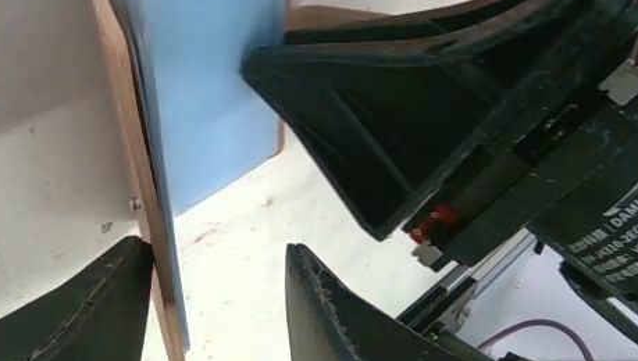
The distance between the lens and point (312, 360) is 97 mm.
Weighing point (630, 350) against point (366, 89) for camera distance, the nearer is point (366, 89).
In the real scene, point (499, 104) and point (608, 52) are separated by 27 mm, point to point.
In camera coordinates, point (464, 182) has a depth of 183 mm.
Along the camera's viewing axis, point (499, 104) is 160 mm out.
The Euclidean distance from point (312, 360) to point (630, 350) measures 803 mm.
